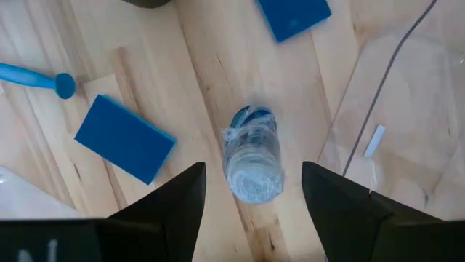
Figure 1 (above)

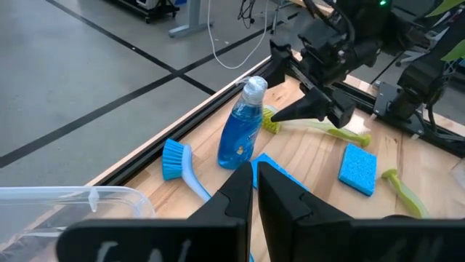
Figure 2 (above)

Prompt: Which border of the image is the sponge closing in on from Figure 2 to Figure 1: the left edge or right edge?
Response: left edge

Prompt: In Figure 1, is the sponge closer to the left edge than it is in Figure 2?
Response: yes

